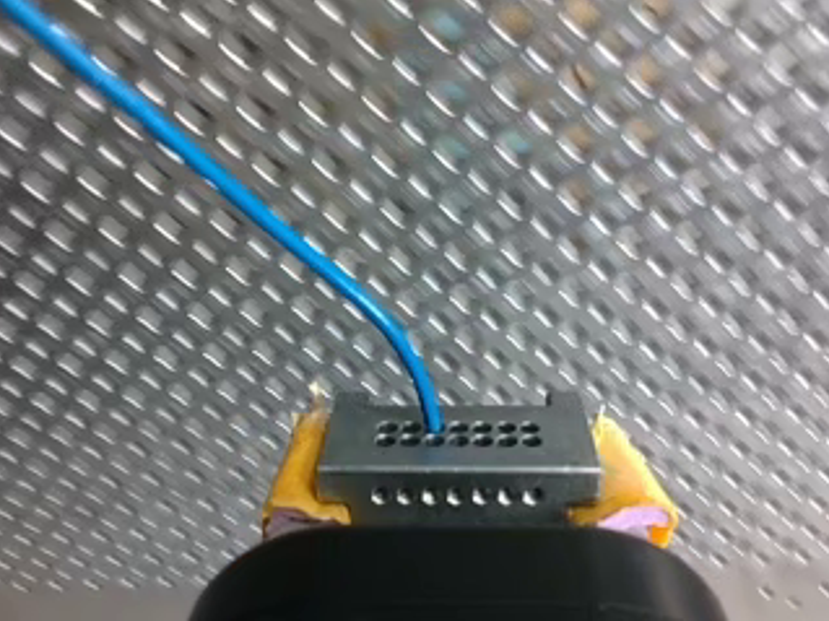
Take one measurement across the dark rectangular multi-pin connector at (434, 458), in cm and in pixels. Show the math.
True size ~ 4.0 cm
Opposite edges: (320, 458), (596, 458)
Size in the image = 596 - 320 = 276 px
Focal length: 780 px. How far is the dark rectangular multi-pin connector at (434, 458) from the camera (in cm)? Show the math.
Distance = focal length * true size / size in the image = 780 * 4.0 / 276 = 11.3 cm
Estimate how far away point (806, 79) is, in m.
0.236
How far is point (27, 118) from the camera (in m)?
0.253
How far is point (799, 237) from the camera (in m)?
0.270
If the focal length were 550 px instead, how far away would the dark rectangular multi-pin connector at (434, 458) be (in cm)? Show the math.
Distance = focal length * true size / size in the image = 550 * 4.0 / 276 = 8.0 cm
